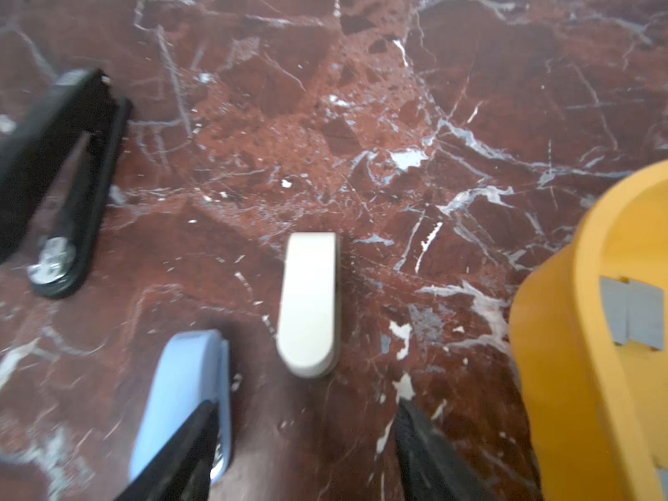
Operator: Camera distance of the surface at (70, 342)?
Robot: 14.8 centimetres
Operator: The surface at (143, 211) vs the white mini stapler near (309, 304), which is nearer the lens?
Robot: the white mini stapler near (309, 304)
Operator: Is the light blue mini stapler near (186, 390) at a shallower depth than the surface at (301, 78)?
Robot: yes
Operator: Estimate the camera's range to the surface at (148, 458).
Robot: 9.6 centimetres
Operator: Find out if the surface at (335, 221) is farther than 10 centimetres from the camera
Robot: yes
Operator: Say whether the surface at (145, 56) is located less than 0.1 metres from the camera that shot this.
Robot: no
